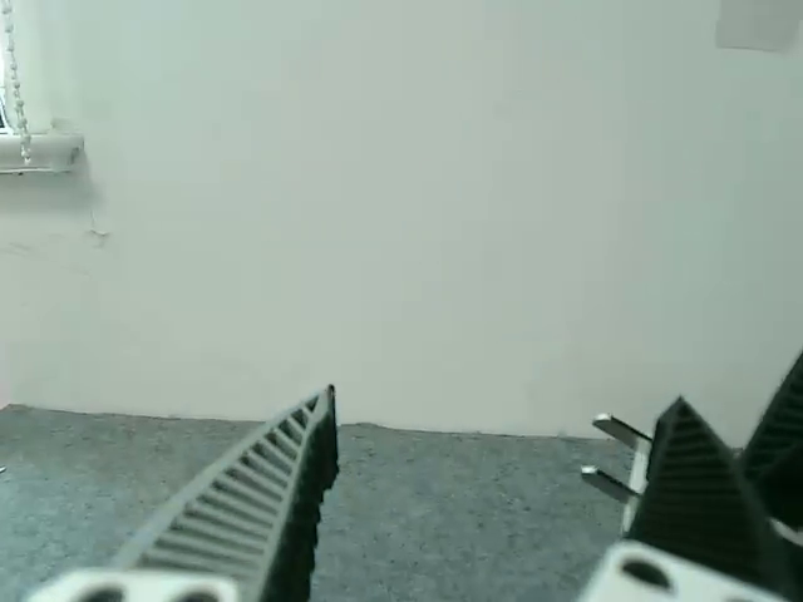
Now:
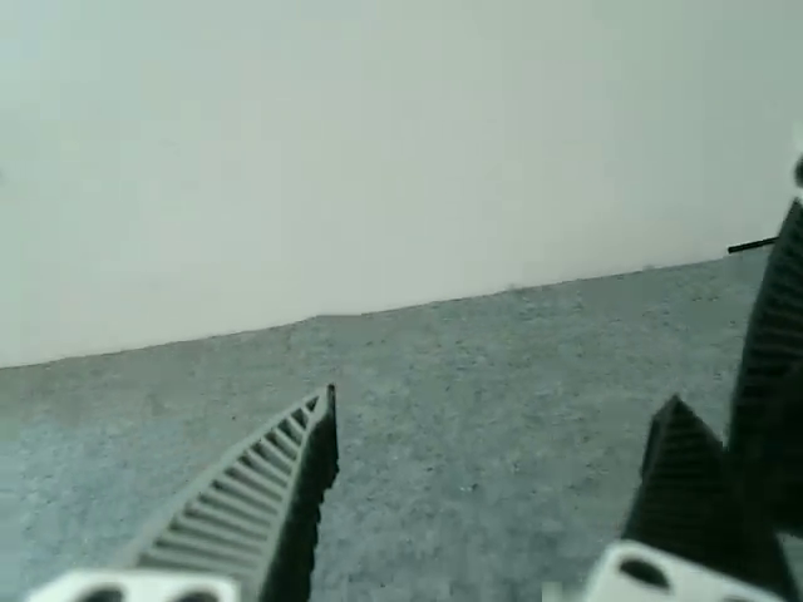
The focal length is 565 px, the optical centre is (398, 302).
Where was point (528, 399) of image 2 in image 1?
[566, 557]
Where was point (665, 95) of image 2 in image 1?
[737, 281]
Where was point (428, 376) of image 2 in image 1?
[465, 509]
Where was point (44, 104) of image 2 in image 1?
[172, 187]
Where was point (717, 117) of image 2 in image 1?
[786, 310]
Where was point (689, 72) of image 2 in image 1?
[762, 264]
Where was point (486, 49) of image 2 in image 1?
[571, 211]
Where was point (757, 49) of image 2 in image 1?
out of view
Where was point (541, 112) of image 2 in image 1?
[614, 274]
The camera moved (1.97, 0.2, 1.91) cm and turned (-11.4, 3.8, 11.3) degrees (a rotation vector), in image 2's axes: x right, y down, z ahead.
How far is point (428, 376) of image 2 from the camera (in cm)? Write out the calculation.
Same point in image 1: (465, 509)
Lens distortion: small
Without the rotation = (465, 509) rotated by (11.4, -3.8, -11.3) degrees = (451, 376)
Parallax in x = 451 − 428 = 23 px
Pixels from centre = 451 − 398 = 53 px
Depth = (focal length × move right − pixels from centre × move ahead) ÷ parallax = (565 × 1.97 − 53 × 1.91) ÷ 23 = (1113.05 − 101.23) ÷ 23 = 1011.82 ÷ 23 = 44.0 cm
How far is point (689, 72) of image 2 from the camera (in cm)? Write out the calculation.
Same point in image 1: (762, 264)
Lens distortion: small
Without the rotation = (762, 264) rotated by (11.4, -3.8, -11.3) degrees = (701, 84)
Parallax in x = 701 − 689 = 12 px
Pixels from centre = 701 − 398 = 303 px
Depth = (focal length × move right − pixels from centre × move ahead) ÷ parallax = (565 × 1.97 − 303 × 1.91) ÷ 12 = (1113.05 − 578.73) ÷ 12 = 534.32 ÷ 12 = 44.5 cm
